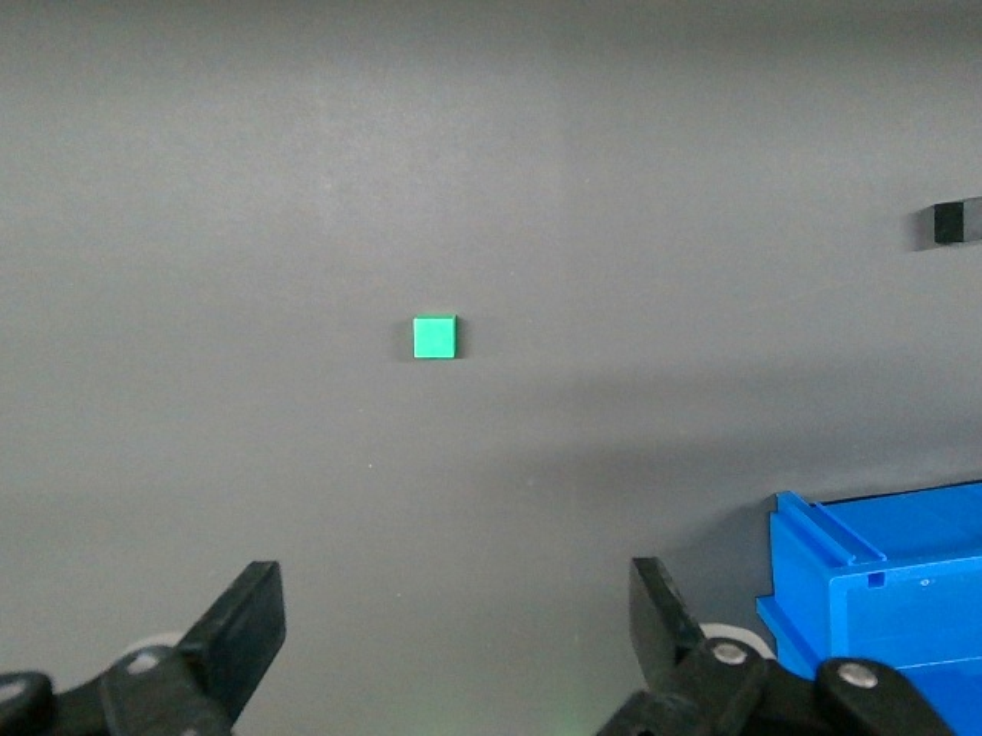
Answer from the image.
<question>For a robot that picked up the blue bin at (878, 575), which way would it carry it to reach the green cube at (434, 330), left or right in the frame?
[a] right
[b] left</question>
<answer>[b]</answer>
<question>The green cube at (434, 330) won't move. To reach it, does the blue bin at (878, 575) go up or down in the image?
[a] down
[b] up</question>
<answer>[b]</answer>
